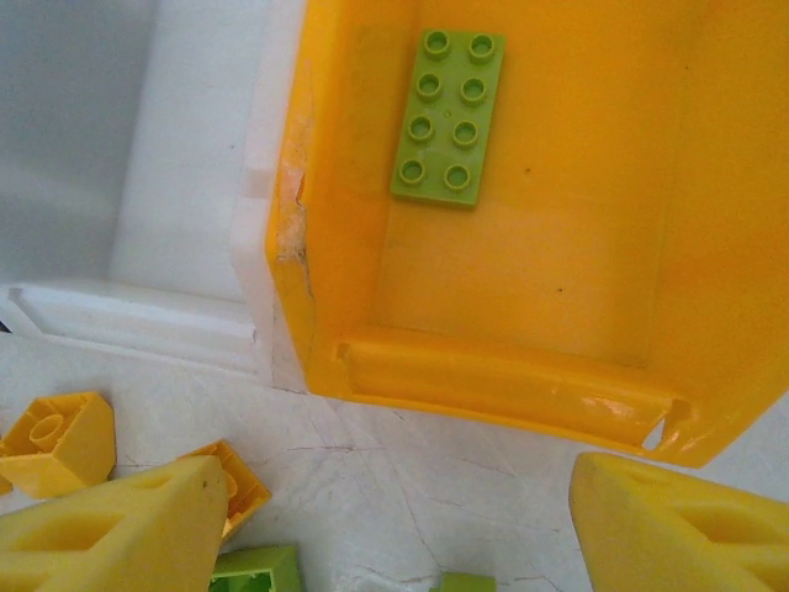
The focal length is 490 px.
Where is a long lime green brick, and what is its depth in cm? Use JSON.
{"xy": [439, 160], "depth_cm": 17.3}
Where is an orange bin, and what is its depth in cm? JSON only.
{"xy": [600, 307], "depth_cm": 16.9}
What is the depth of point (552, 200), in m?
0.17
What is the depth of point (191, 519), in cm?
7.9
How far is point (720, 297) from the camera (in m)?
0.12
